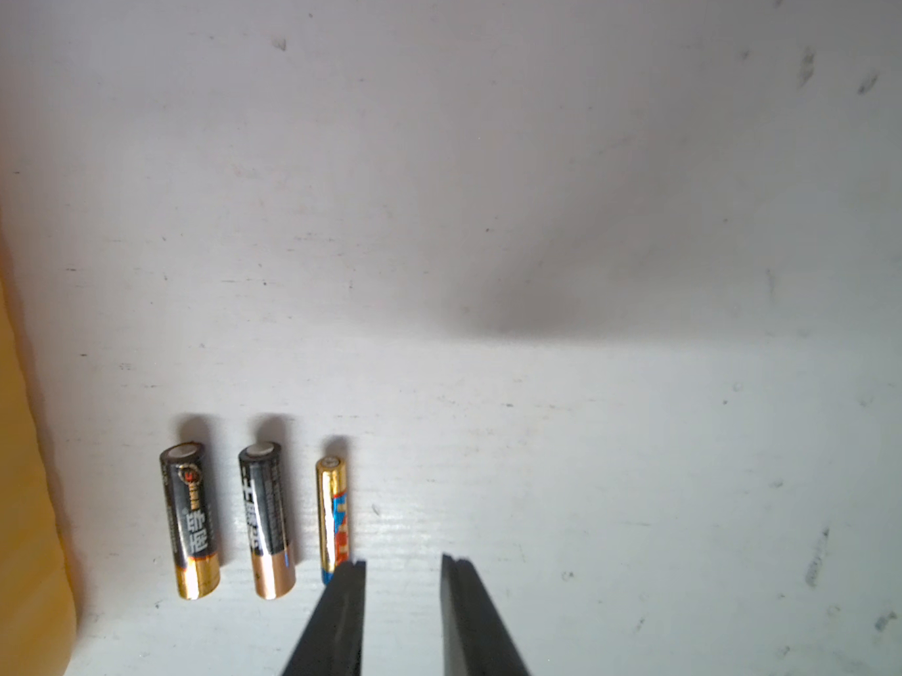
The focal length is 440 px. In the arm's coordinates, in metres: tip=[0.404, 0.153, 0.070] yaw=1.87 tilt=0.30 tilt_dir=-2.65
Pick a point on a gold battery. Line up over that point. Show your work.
Gold battery: pixel (333, 480)
Going straight down, the gripper lands at: (407, 463)
Error right in the image: about -0.024 m
Error up in the image: about -0.002 m
Image right, in the arm's axes = (cos(yaw), sin(yaw)) = (cos(1.87), sin(1.87)) = (-0.295, 0.956)
Image up, in the arm's axes = (-sin(yaw), cos(yaw)) = (-0.956, -0.295)
Move = error right * image right + error up * image up = -0.024 * (-0.295, 0.956) + (-0.002) * (-0.956, -0.295) = (0.009, -0.022) m
Goal = tip + move = (0.404, 0.153) + (0.009, -0.022) = (0.413, 0.131) m
Distance to move = sqrt(0.009^2 + (-0.022)^2) = 0.024 m
Already lined up (within 0.02 m)? 0.024 >= 0.02, so no
